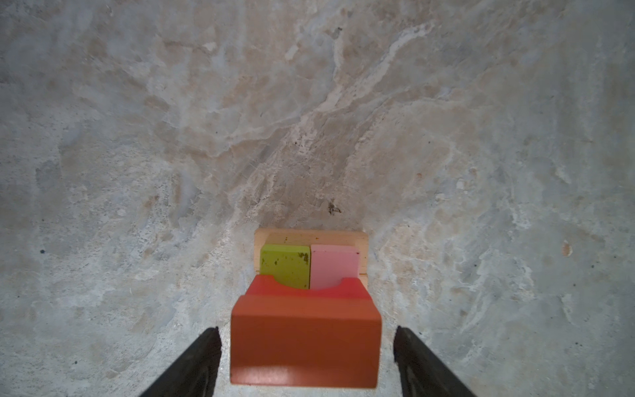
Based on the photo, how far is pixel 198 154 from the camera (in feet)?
0.498

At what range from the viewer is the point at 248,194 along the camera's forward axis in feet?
0.508

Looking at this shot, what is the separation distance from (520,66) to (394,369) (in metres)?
0.220

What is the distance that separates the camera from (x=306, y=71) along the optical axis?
0.149 m

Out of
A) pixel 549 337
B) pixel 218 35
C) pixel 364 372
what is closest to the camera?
pixel 364 372

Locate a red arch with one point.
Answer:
(306, 289)

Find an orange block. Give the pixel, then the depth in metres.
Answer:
(306,340), 0.088 metres

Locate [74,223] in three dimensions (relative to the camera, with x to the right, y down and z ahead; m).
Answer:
(-0.161, 0.006, 0.154)

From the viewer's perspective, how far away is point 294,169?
0.506ft

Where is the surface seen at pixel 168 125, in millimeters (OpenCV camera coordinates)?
(-93, -55, 150)

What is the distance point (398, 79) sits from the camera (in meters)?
0.151

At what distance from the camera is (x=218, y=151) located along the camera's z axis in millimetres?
152

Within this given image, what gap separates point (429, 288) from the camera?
0.164m

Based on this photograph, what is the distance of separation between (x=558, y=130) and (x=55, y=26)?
342 mm

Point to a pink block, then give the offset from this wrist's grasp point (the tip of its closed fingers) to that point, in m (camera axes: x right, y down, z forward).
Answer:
(335,266), offset (0.018, -0.021, 0.036)

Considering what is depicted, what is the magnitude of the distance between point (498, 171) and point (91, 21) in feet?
0.946

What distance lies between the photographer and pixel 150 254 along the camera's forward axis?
0.157m

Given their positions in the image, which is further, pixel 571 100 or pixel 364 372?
pixel 571 100

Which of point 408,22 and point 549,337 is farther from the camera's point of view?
point 549,337

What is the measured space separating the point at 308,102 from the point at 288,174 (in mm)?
47
